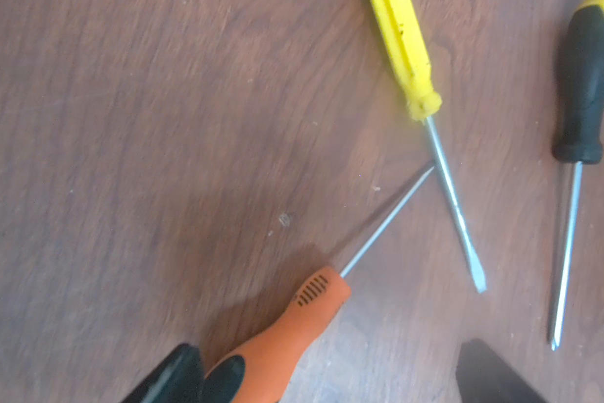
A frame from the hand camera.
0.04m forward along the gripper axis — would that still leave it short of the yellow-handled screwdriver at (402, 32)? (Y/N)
Y.
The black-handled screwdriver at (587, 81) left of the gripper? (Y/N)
N.
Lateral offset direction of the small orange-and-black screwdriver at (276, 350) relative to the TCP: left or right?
Left.
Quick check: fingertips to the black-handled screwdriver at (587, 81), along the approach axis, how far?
11.8cm.
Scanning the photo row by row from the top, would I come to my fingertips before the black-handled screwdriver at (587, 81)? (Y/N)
N.
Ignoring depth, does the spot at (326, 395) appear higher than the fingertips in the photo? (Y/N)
N.
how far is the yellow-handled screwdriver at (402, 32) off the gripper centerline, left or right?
Right 3.0cm.
